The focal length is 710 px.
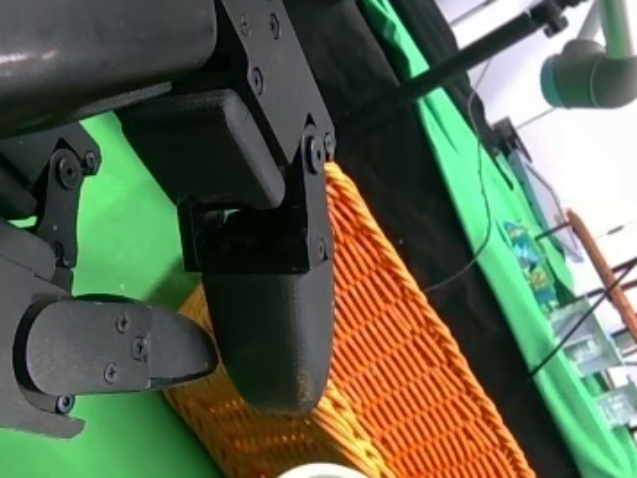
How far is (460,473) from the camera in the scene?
1.537 feet

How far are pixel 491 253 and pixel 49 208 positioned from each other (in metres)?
0.791

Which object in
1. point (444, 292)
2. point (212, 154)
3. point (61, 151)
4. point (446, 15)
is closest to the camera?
point (212, 154)

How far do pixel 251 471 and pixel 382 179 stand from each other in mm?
565

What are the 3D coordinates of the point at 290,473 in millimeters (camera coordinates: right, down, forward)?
(-9, 75, 223)

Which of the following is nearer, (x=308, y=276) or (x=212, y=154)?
(x=212, y=154)

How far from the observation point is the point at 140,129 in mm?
123

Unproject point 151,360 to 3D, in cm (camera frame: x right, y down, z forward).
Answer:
(-3.4, 2.5, 13.9)

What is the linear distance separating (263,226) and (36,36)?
82 mm

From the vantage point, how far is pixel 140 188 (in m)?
0.387

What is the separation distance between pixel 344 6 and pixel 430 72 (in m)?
0.118

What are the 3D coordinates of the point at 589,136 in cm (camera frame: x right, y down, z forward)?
(63.5, -24.0, 174.1)

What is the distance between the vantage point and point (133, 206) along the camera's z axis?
372mm

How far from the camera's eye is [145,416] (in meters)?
0.306

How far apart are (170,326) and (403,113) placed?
0.696 m

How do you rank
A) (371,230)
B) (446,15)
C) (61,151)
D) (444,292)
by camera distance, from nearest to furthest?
(61,151) → (371,230) → (444,292) → (446,15)

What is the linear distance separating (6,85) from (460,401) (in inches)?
17.01

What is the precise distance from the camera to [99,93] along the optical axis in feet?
0.276

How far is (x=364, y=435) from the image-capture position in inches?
11.14

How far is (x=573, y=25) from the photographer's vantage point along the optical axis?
149.7cm

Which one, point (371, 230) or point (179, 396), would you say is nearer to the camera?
point (179, 396)

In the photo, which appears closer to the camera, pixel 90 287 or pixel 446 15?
pixel 90 287

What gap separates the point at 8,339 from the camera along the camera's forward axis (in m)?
0.109
